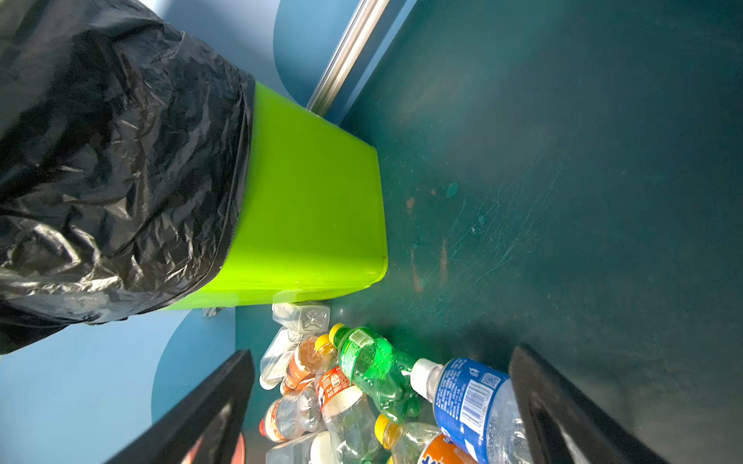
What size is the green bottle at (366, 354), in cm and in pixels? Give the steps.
Real span ~ 15.4 cm
Endpoints: (337, 324), (420, 410)
Apparent span = sqrt((420 - 337)**2 + (410 - 324)**2) = 120 px
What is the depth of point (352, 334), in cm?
34.5
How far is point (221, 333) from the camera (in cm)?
89.8
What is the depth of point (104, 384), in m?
0.700
